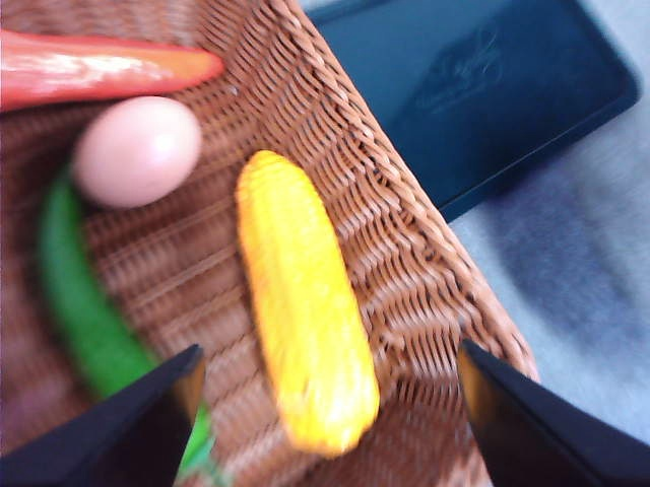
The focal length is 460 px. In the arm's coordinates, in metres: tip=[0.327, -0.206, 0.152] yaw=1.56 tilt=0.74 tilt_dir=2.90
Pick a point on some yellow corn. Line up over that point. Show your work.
Yellow corn: at (305, 335)
Spot straight below the gripper: (299, 376)
Error right in the picture ≈ 0.002 m
Error up in the picture ≈ 0.016 m
Picture right, in the arm's axes = (cos(yaw), sin(yaw)) = (cos(1.56), sin(1.56)) = (0.011, 1.000)
Picture up, in the arm's axes = (-sin(yaw), cos(yaw)) = (-1.000, 0.011)
Move = error right · picture right + error up · picture up = 0.002 · (0.011, 1.000) + 0.016 · (-1.000, 0.011) = (-0.016, 0.002) m
Target = tip + move = (0.327, -0.206) + (-0.016, 0.002) = (0.311, -0.204) m
Length of the move = √((-0.016)² + 0.002²) = 0.016 m
Lined up already (within 0.02 m)? 0.016 < 0.02, so yes
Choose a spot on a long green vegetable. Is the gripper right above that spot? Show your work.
Long green vegetable: at (85, 316)
Spot straight below the gripper: (299, 376)
Error right in the picture ≈ -0.088 m
Error up in the picture ≈ 0.024 m
Picture right, in the arm's axes = (cos(yaw), sin(yaw)) = (cos(1.56), sin(1.56)) = (0.011, 1.000)
Picture up, in the arm's axes = (-sin(yaw), cos(yaw)) = (-1.000, 0.011)
Move = error right · picture right + error up · picture up = -0.088 · (0.011, 1.000) + 0.024 · (-1.000, 0.011) = (-0.025, -0.088) m
Target = tip + move = (0.327, -0.206) + (-0.025, -0.088) = (0.302, -0.294) m
Length of the move = √((-0.025)² + (-0.088)²) = 0.091 m
Lined up (within 0.02 m)? 0.091 ≥ 0.02, so no
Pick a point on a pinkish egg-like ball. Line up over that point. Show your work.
Pinkish egg-like ball: at (138, 150)
Spot straight below the gripper: (299, 376)
Error right in the picture ≈ -0.075 m
Error up in the picture ≈ 0.098 m
Picture right, in the arm's axes = (cos(yaw), sin(yaw)) = (cos(1.56), sin(1.56)) = (0.011, 1.000)
Picture up, in the arm's axes = (-sin(yaw), cos(yaw)) = (-1.000, 0.011)
Move = error right · picture right + error up · picture up = -0.075 · (0.011, 1.000) + 0.098 · (-1.000, 0.011) = (-0.099, -0.074) m
Target = tip + move = (0.327, -0.206) + (-0.099, -0.074) = (0.228, -0.280) m
Length of the move = √((-0.099)² + (-0.074)²) = 0.124 m
Lined up already (within 0.02 m)? 0.124 ≥ 0.02, so no
